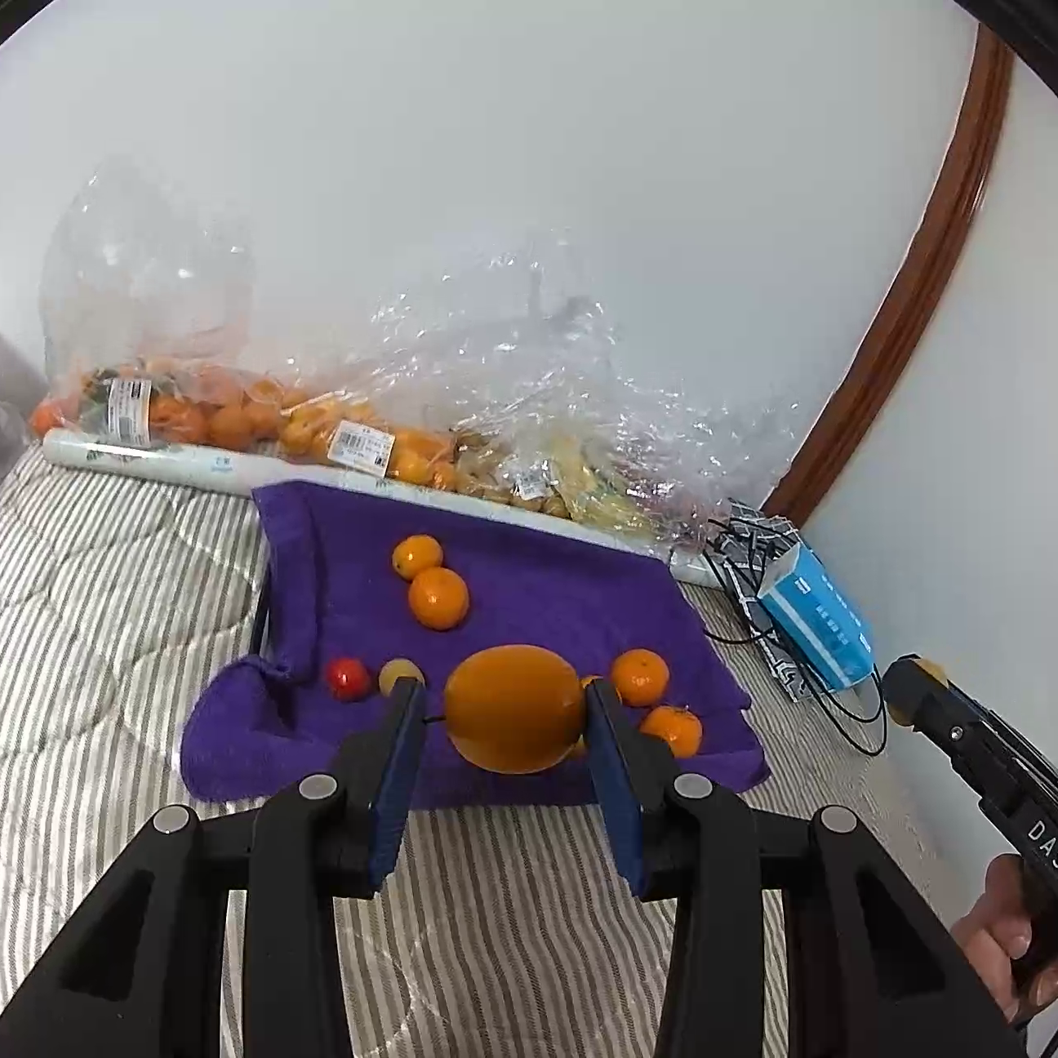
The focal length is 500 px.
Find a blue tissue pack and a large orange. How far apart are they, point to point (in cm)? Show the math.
Blue tissue pack: pixel (799, 595), depth ~ 45.8 cm
Large orange: pixel (513, 702), depth ~ 10.7 cm
Gap in the image plane ~ 30.7 cm
Depth gap = 45.8 - 10.7 = 35.1 cm
Straight-line distance = sqrt(gap in the image plane**2 + depth gap**2) = sqrt(30.7**2 + 35.1**2) = 46.6 cm
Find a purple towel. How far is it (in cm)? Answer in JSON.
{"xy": [268, 724], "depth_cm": 21.5}
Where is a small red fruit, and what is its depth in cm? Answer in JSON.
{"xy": [346, 676], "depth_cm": 25.8}
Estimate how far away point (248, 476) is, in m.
0.341
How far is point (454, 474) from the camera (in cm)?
45.1
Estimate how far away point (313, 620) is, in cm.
28.8
